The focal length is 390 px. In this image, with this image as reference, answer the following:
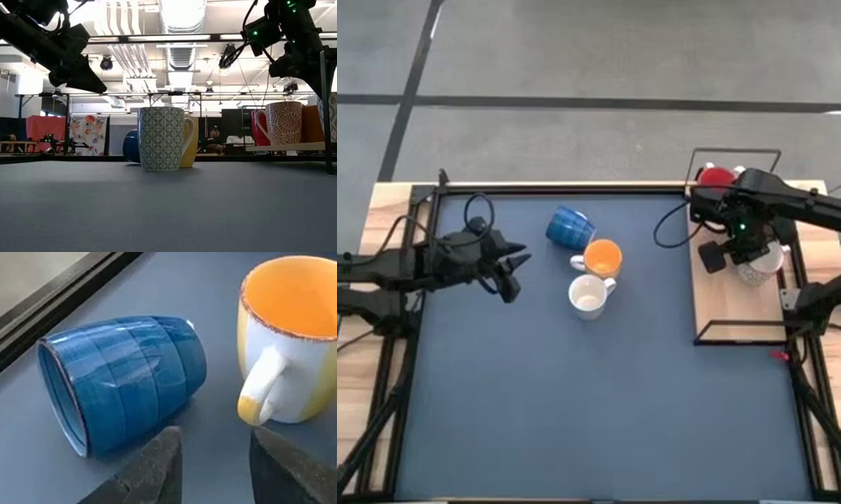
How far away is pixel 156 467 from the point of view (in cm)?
7.9

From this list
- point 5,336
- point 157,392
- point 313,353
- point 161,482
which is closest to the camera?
point 161,482

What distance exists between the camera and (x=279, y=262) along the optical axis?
0.862 ft

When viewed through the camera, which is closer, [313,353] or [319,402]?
[313,353]

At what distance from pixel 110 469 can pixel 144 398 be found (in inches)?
2.67

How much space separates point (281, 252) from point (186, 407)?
0.249 metres

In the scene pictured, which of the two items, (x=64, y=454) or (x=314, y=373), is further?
(x=64, y=454)

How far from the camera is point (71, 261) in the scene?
214.8 cm

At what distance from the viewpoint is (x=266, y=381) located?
22.6cm

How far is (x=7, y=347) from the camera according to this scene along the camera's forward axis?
1.160 ft

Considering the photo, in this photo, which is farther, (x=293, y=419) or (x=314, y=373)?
(x=293, y=419)

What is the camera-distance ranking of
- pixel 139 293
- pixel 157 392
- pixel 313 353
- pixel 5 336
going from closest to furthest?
pixel 313 353 → pixel 157 392 → pixel 5 336 → pixel 139 293

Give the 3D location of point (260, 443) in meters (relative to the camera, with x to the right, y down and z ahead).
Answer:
(0.022, 0.016, 0.094)

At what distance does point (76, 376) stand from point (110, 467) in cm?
8.8

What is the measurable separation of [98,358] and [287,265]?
0.142 metres

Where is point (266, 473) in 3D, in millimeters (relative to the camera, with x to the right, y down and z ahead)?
(22, 22, 89)

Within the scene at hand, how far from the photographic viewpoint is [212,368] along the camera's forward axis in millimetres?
339

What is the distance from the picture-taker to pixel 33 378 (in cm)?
34.6

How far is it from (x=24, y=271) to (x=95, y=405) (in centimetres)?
210.2

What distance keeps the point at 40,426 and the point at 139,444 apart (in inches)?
3.22

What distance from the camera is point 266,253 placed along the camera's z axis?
452mm

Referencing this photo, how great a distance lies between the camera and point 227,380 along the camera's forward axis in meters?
0.329

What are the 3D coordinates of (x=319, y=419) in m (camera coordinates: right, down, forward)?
(0.116, 0.032, 0.296)
